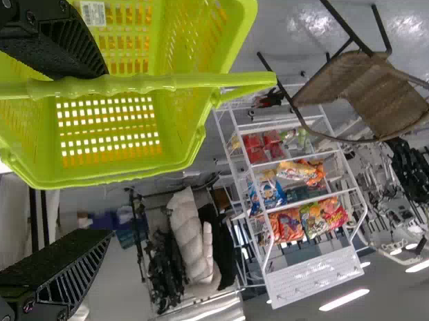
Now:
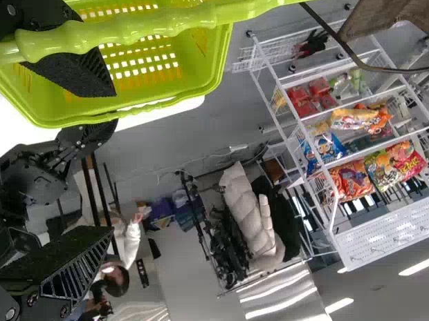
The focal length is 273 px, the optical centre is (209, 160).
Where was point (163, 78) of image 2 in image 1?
[146, 153]
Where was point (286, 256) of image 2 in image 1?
[221, 285]
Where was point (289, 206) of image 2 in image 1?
[230, 236]
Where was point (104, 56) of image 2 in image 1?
[98, 128]
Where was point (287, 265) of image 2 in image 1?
[221, 294]
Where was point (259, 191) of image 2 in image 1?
[204, 219]
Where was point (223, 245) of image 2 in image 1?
[162, 268]
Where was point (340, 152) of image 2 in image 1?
[281, 199]
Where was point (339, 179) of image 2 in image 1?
[277, 223]
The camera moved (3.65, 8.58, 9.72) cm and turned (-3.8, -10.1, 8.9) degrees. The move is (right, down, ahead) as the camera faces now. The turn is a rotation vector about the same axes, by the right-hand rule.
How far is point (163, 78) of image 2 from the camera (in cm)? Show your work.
Match in image 1: (146, 153)
Lens distortion: small
With the camera's turn undone = (146, 153) rotated by (3.8, 10.1, -8.9) degrees = (193, 141)
Disparity in y = 141 - 78 = 63 px
Pixels from centre = 141 - 160 = -19 px
Depth = (focal length * move down - pixels from centre * move ahead) / disparity = (273 * 8.58 - (-19) * 9.72) / 63 = (2342.34 - (-184.68)) / 63 = 2527.02 / 63 = 40.1 cm
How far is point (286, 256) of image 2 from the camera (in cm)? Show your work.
Match in image 1: (221, 285)
Lens distortion: small
With the camera's turn undone = (221, 285) rotated by (3.8, 10.1, -8.9) degrees = (287, 260)
Disparity in y = 260 - 256 = 4 px, too small to triangulate
Depth by eye: about 321.0 cm
